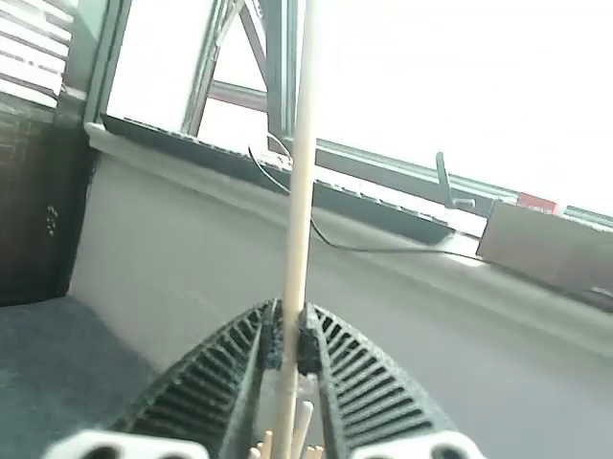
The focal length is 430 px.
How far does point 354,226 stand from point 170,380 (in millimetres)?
312

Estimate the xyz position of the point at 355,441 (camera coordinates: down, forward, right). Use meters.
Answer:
(0.039, 0.079, 0.007)

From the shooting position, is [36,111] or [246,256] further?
[36,111]

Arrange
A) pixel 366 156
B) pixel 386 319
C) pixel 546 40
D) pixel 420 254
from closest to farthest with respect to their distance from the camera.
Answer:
pixel 420 254 → pixel 386 319 → pixel 546 40 → pixel 366 156

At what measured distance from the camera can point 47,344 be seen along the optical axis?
565 mm

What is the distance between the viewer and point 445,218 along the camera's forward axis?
38.7cm

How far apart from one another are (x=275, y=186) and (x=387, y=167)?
0.425 meters

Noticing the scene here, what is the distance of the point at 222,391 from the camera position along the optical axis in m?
0.091

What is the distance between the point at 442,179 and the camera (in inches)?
27.60

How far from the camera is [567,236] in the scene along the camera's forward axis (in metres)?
0.314

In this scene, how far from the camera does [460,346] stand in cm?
37.2

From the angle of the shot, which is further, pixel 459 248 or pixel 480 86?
pixel 480 86

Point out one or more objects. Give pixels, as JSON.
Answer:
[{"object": "wide glass window", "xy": [460, 86]}]

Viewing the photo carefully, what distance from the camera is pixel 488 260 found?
13.72 inches

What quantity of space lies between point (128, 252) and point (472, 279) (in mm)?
467

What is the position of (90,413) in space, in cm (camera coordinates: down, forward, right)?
(19.8, 46.6, -24.5)

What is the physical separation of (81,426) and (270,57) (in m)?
0.668

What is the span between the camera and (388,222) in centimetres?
39.3
